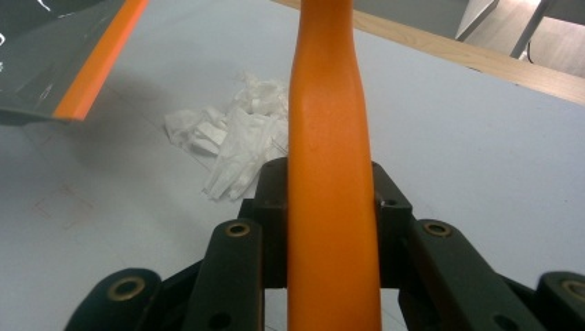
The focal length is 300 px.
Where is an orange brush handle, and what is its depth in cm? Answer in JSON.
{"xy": [334, 273], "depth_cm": 7.1}
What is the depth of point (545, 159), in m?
0.257
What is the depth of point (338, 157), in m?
0.081
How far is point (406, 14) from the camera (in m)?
1.657
